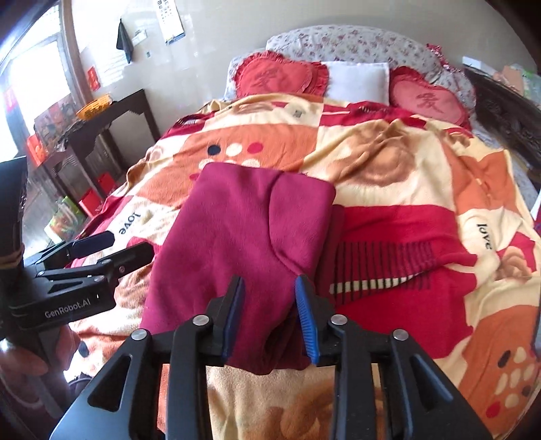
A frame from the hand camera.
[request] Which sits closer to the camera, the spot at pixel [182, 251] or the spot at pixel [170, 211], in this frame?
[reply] the spot at pixel [182, 251]
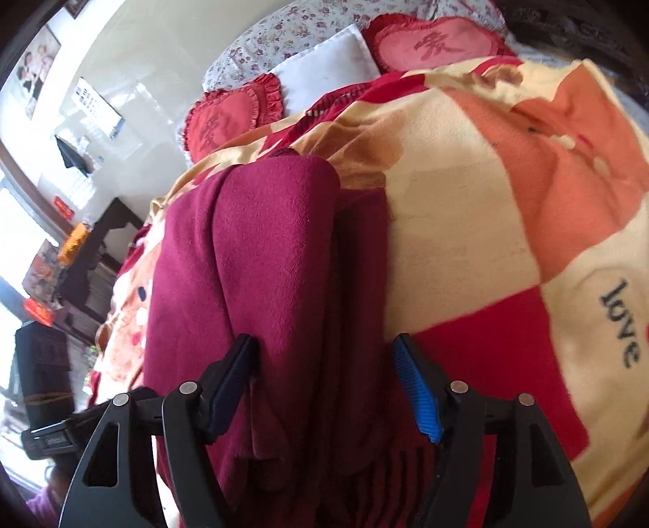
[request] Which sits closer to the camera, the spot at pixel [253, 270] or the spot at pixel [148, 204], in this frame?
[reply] the spot at pixel [253, 270]
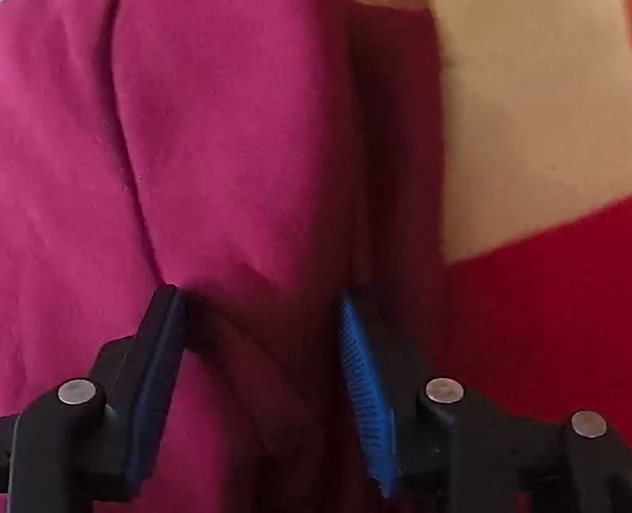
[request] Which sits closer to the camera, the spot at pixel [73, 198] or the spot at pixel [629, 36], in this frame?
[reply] the spot at pixel [73, 198]
